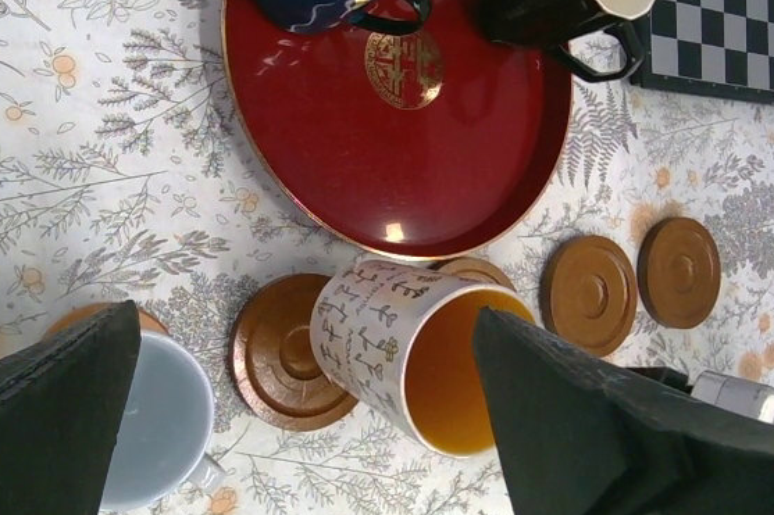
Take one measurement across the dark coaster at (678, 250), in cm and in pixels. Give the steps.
Real size: about 10.7 cm
Edges: (679, 218), (679, 328)
Size in the image = 328 - 218 = 110 px
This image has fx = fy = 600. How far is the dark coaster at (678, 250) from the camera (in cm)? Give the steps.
Depth = focal length * real size / size in the image = 600 * 10.7 / 110 = 58.4 cm
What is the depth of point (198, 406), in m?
0.297
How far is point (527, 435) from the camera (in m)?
0.115
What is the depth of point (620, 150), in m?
0.559
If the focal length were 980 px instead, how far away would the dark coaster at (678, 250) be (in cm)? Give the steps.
Depth = focal length * real size / size in the image = 980 * 10.7 / 110 = 95.3 cm
